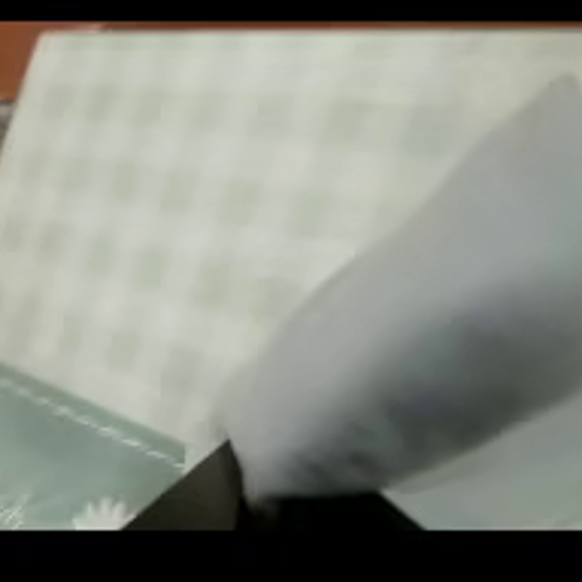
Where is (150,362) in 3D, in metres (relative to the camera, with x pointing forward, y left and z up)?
(0.645, 0.132, -0.067)

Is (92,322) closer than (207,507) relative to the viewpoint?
No

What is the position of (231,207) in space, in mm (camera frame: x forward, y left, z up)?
(633, 54, 76)

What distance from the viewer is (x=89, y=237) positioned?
2.403ft

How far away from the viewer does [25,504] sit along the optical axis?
70.7 cm

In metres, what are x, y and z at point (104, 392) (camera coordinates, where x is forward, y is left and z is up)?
(0.672, 0.183, -0.100)

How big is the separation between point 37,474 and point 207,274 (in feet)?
0.95

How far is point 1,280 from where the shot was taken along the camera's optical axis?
79.6cm

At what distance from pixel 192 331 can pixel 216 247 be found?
0.08 meters

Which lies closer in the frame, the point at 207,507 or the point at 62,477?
the point at 207,507

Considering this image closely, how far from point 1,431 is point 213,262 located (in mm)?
331

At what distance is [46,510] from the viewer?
690 mm

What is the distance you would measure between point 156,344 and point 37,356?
0.17 metres

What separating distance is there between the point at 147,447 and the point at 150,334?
10.5 cm

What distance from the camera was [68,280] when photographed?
735 mm

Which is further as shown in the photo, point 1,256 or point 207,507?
point 1,256

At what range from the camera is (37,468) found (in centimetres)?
70.7

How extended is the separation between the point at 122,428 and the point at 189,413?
0.271 feet

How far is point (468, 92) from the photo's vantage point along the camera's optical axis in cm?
55.7

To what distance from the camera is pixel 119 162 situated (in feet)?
2.41

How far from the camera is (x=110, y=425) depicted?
0.67 meters
